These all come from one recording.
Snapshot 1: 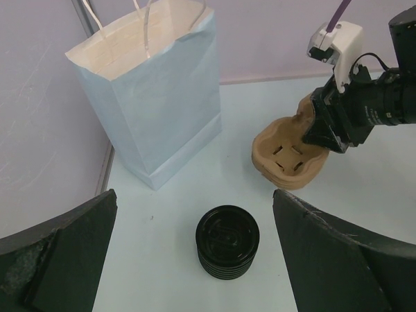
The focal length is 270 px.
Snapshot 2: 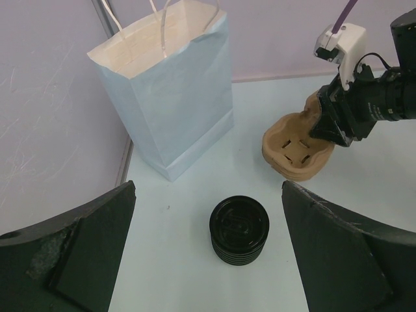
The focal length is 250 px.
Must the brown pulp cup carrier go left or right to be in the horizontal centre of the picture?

left

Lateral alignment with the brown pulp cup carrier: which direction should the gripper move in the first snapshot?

right

